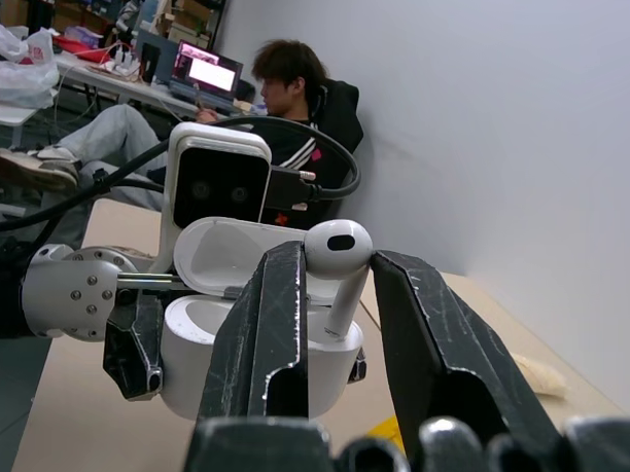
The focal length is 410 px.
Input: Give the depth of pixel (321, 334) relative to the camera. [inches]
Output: 4.9 inches
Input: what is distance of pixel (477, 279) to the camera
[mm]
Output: 882 millimeters
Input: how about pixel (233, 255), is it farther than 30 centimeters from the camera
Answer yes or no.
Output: no
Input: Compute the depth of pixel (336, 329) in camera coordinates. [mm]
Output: 122 millimeters
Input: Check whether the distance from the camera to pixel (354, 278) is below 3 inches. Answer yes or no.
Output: no
